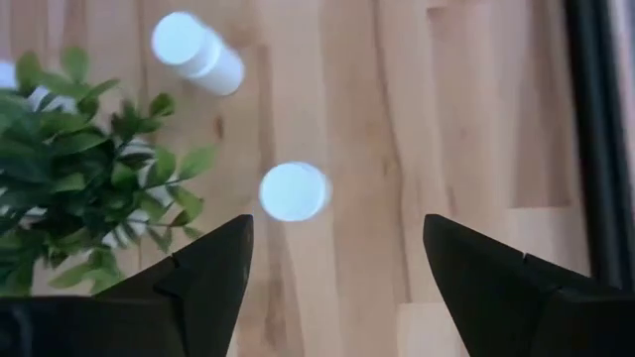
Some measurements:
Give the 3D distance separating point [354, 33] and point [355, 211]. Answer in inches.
5.8 in
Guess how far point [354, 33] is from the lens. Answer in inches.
10.5 in
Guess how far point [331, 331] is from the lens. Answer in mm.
260 mm
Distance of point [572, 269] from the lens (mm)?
236 mm
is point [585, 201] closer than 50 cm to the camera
yes
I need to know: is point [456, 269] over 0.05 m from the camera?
yes
